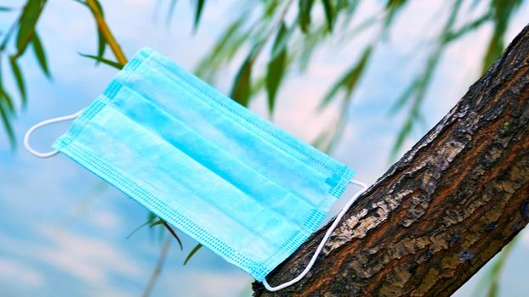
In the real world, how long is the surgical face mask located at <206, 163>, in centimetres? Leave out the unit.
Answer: 16.3
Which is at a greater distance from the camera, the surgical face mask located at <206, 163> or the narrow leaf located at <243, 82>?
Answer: narrow leaf
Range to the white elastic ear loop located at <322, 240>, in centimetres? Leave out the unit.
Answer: 64.5
